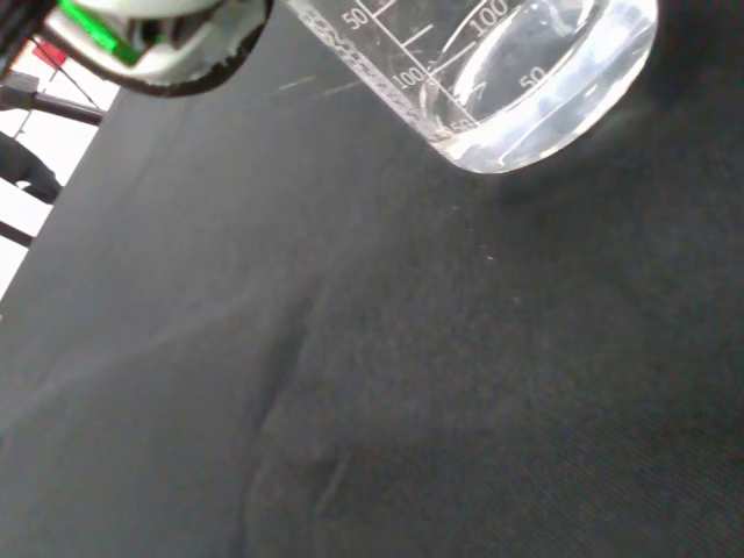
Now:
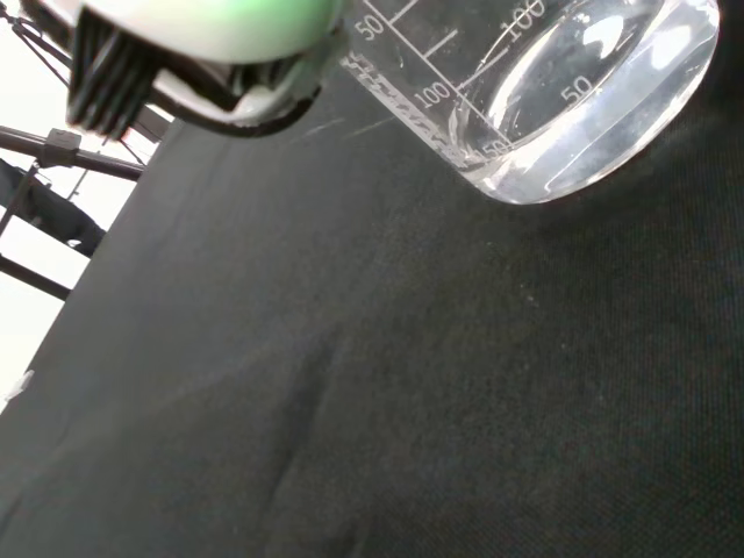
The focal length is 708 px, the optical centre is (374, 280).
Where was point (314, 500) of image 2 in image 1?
[300, 430]
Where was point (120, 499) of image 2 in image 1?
[109, 435]
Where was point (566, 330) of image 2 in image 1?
[519, 286]
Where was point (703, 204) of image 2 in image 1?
[634, 181]
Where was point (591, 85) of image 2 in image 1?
[544, 74]
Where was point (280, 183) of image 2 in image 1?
[252, 138]
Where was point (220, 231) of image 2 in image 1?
[192, 184]
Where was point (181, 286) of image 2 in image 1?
[155, 237]
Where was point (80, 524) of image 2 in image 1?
[70, 459]
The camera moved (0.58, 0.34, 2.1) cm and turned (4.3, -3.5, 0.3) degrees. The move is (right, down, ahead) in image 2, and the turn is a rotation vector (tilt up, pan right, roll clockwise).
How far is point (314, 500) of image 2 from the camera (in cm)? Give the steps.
In image 1: (300, 430)
Lens distortion: small
With the camera's turn undone = (300, 430) rotated by (-4.3, 3.5, -0.3) degrees = (343, 486)
Shift in x = 343 - 314 = 29 px
Pixels from centre = 343 - 374 = -31 px
Depth = (focal length * move right - pixels from centre * move ahead) / shift = (708 * 0.58 - (-31) * 2.1) / 29 = (410.64 - (-65.1)) / 29 = 475.74 / 29 = 16.4 cm
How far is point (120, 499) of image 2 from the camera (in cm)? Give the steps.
In image 1: (109, 435)
Lens distortion: small
With the camera's turn undone = (109, 435) rotated by (-4.3, 3.5, -0.3) degrees = (154, 489)
Shift in x = 154 - 120 = 34 px
Pixels from centre = 154 - 374 = -220 px
Depth = (focal length * move right - pixels from centre * move ahead) / shift = (708 * 0.58 - (-220) * 2.1) / 34 = (410.64 - (-462)) / 34 = 872.64 / 34 = 25.7 cm
